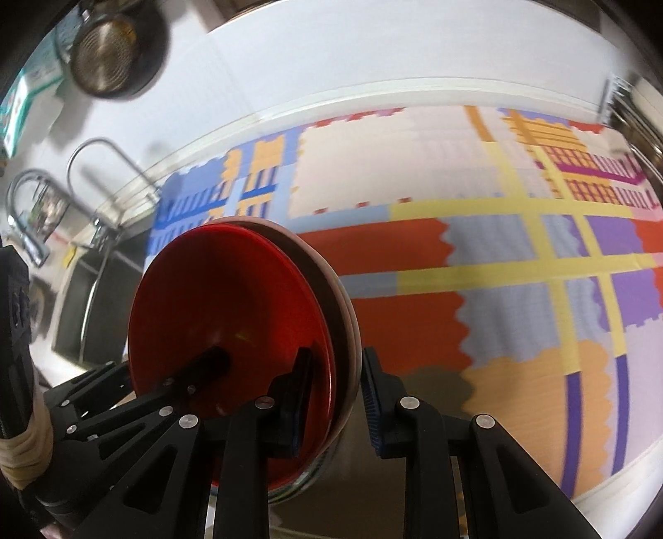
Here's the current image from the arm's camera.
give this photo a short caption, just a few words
gripper at work in a kitchen

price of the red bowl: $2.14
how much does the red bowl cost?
the red bowl costs $2.14.

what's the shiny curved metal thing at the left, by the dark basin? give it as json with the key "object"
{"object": "faucet"}

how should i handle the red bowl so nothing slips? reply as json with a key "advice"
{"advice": "grip the rim firmly, keep it steady and move slowly, since there's another dish nested right against it"}

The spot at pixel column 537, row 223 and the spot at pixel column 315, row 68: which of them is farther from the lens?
the spot at pixel column 315, row 68

